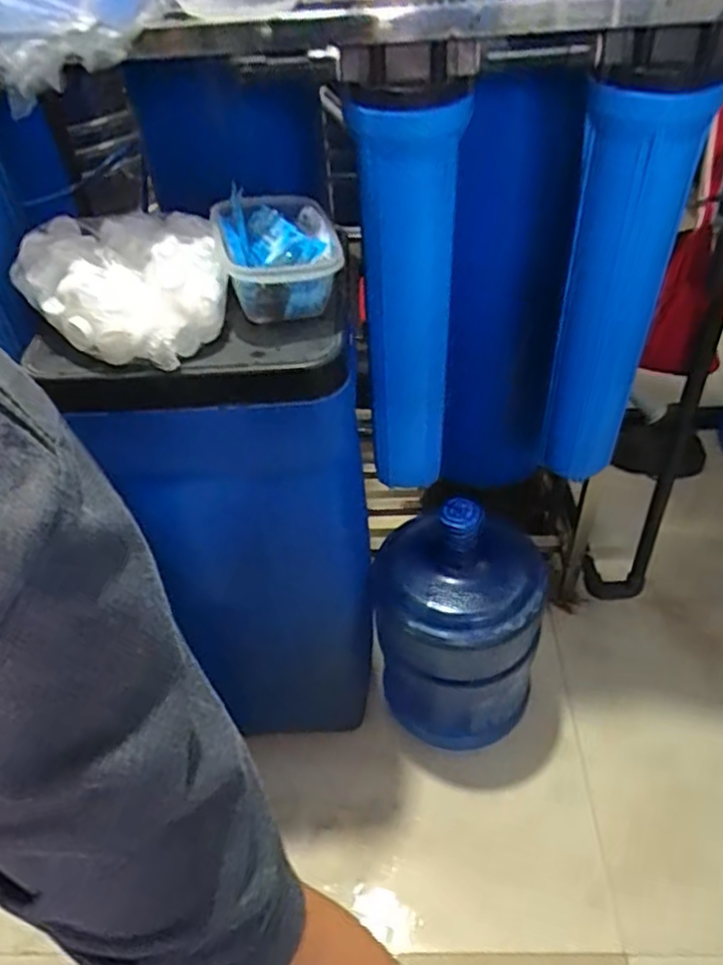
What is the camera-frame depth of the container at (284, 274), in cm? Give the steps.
Edges: (224, 258), (344, 258)
Actual size across the line of sight ≈ 12.5 cm
Size in the image = 344 - 224 = 120 px
Focal length ≈ 690 px
Depth = focal length · actual size / size in the image = 690 · 12.5 / 120 = 71.9 cm
